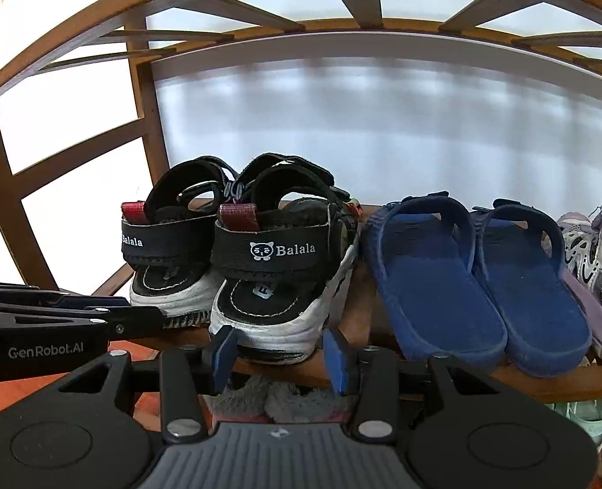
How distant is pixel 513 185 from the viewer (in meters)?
0.30

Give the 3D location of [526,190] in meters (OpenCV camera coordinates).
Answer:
(0.254, -0.062, 0.297)

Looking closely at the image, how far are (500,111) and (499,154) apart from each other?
47mm

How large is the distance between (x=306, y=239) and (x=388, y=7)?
0.26 meters

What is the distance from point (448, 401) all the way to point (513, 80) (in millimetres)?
330

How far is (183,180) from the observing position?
7.97 inches

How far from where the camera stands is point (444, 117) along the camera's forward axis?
0.949 ft

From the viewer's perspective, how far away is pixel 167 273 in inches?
7.10

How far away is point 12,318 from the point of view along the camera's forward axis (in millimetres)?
87

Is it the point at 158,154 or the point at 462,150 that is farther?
the point at 158,154

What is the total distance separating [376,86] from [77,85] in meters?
0.31

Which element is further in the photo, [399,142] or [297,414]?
[399,142]

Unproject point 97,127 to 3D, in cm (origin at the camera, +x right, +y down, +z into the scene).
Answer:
(-22.2, -13.2, 29.0)

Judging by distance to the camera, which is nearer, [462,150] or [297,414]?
[297,414]

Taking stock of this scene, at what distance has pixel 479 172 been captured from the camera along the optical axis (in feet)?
1.00

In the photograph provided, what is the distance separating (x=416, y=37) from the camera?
0.25 m

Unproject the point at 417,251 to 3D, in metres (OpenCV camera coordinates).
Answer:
(0.085, 0.005, 0.227)

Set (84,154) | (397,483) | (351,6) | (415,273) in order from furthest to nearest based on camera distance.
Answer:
(84,154)
(415,273)
(351,6)
(397,483)

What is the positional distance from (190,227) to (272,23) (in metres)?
0.17

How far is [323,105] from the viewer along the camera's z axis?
1.032ft

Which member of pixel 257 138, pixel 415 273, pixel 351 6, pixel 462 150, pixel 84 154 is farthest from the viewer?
pixel 257 138

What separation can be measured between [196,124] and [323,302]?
0.29m

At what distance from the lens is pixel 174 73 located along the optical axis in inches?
12.68
